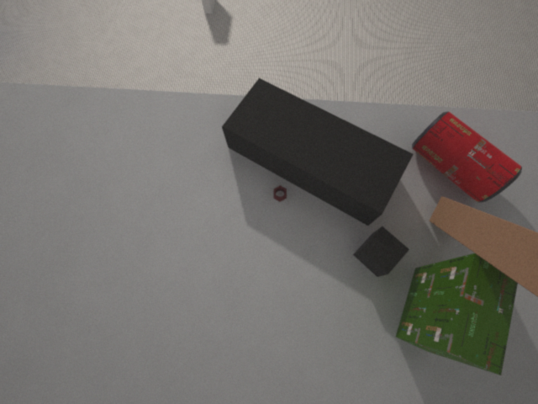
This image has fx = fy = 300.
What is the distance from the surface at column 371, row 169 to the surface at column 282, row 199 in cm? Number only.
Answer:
12.7
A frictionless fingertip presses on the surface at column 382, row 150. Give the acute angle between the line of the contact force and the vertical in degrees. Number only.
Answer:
0
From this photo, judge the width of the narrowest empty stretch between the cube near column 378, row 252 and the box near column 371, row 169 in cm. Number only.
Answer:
1.1
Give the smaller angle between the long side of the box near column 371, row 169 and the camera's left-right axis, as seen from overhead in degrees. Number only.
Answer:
32
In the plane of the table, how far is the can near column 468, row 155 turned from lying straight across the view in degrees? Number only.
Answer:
48
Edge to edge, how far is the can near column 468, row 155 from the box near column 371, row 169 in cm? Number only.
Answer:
3.2
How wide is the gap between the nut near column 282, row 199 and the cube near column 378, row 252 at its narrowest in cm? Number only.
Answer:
12.1
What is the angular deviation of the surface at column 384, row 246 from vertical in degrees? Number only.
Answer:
90
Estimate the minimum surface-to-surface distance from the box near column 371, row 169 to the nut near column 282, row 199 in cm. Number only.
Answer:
1.5
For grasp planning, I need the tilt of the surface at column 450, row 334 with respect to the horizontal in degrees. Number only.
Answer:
90
